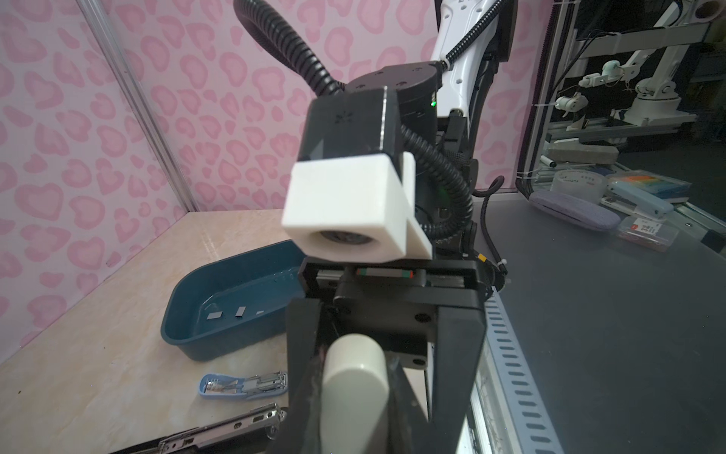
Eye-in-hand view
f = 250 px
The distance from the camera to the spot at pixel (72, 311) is 517 mm.
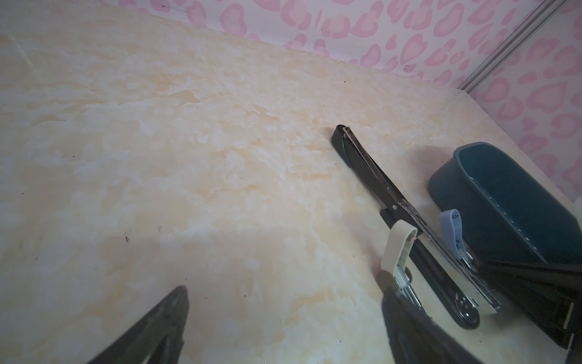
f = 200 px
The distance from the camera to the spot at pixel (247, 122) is 310 mm.
